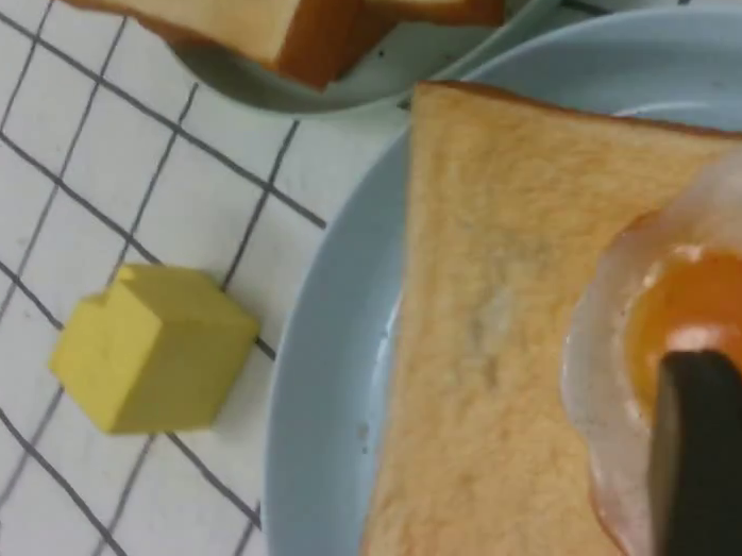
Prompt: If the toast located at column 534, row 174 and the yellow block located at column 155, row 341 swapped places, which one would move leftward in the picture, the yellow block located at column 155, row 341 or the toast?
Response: The toast

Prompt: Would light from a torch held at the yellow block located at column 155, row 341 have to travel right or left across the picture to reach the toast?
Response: Right

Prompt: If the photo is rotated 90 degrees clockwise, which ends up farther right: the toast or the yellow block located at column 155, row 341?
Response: The toast

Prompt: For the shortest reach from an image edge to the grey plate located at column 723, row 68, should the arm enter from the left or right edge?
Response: Right

